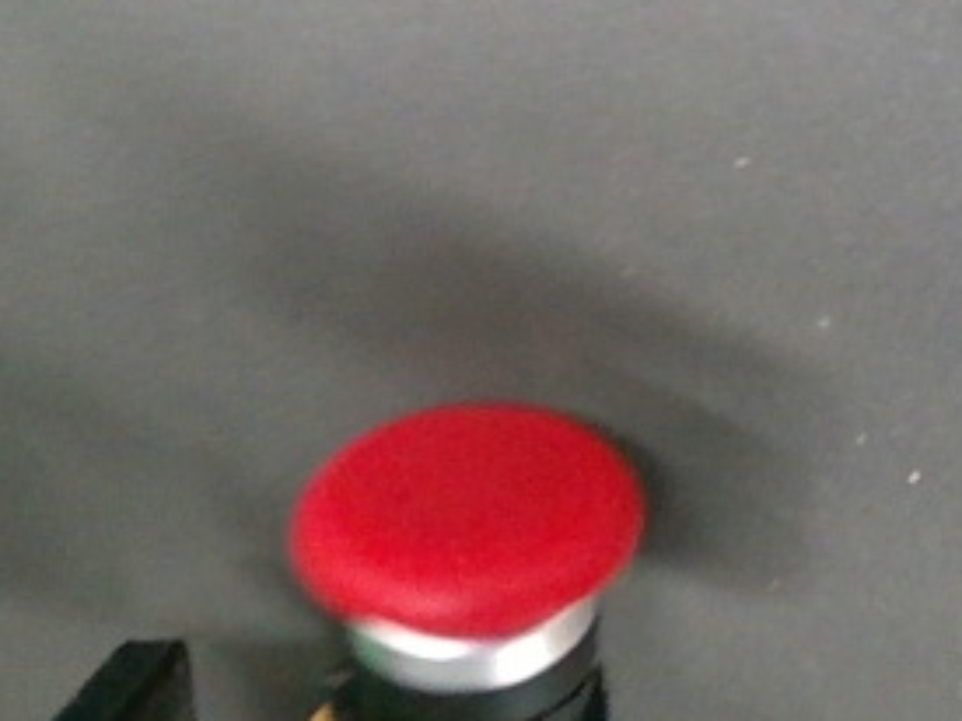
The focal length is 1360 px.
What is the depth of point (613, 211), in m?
0.165
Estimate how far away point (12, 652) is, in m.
0.182
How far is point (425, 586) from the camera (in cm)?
14.3
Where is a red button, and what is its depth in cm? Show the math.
Position in the image: (470, 523)
Endpoints: (292, 523), (641, 523)
Size in the image = 641 − 292 = 349 px
True size ≈ 4.0 cm
Depth = focal length × true size ÷ size in the image = 1360 × 4.0 ÷ 349 = 15.6 cm
